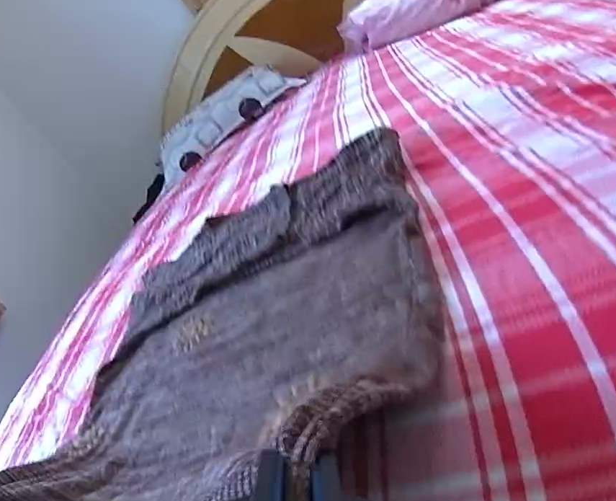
The estimated depth of the sweater at x=269, y=322 from the camera is 14.3in.
The spot at pixel x=156, y=484 has a depth from the camera of 10.6in.
From the camera's viewpoint, the closer of the spot at pixel x=220, y=24 and the spot at pixel x=390, y=29 is the spot at pixel x=390, y=29.
The segment joining the spot at pixel x=68, y=398 and the sweater at x=269, y=322 has a length of 15.6in.
In this photo, of the spot at pixel x=68, y=398 and the spot at pixel x=249, y=321, the one closer to the camera is the spot at pixel x=249, y=321.
Comparing how far the spot at pixel x=202, y=337 and the spot at pixel x=509, y=181 are from the camera, the farther is the spot at pixel x=202, y=337.
